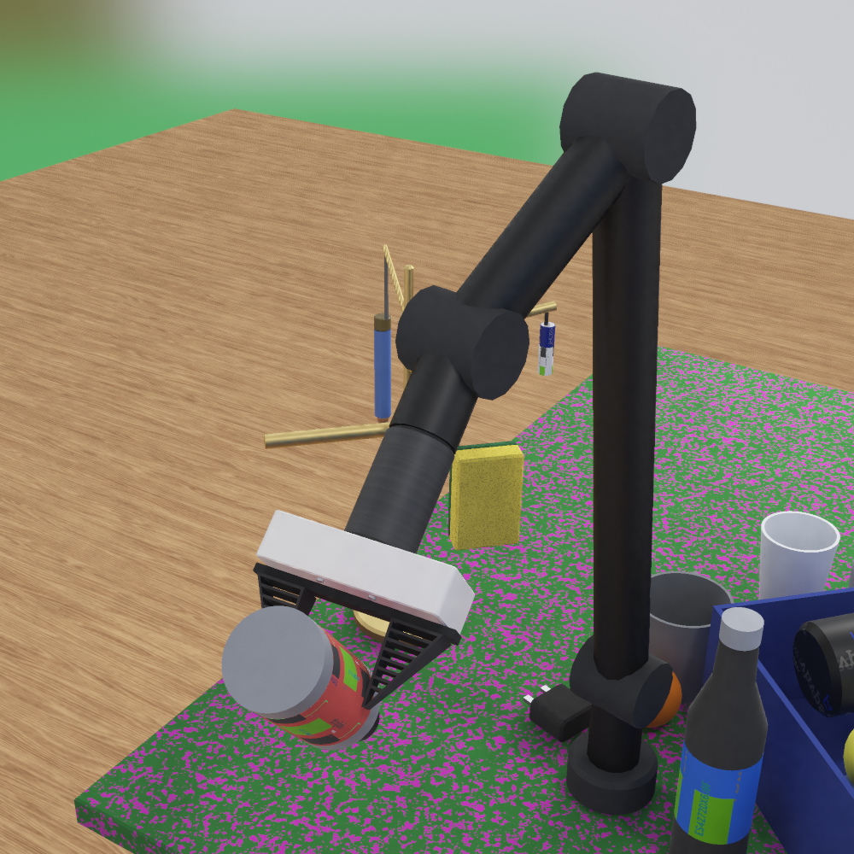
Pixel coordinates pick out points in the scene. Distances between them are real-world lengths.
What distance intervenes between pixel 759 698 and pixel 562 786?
224mm

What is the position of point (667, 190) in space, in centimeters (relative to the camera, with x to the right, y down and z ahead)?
(105.8, -103.9, 565.7)

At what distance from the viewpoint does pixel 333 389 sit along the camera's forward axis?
12.630 ft

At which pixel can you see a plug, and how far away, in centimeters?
[559, 712], 114.9 centimeters

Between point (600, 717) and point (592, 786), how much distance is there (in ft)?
0.199

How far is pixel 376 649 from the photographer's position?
1.269 m

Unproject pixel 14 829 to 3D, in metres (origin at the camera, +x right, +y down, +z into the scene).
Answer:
(-0.728, 0.710, 2.268)

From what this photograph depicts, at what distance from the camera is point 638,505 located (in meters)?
0.930

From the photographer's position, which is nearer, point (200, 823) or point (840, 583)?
point (200, 823)

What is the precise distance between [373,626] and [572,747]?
0.265m

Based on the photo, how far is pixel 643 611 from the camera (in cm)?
98.9

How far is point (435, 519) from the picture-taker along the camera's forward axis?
4.875 ft

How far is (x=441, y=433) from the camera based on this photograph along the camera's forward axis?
0.774 meters

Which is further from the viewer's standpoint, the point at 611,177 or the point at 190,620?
the point at 190,620

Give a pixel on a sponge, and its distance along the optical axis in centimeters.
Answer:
(485, 495), 104.6 centimeters

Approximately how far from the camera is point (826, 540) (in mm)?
1282

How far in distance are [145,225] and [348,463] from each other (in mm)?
2147

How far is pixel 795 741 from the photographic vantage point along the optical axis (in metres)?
1.006

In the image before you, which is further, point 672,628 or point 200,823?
point 672,628
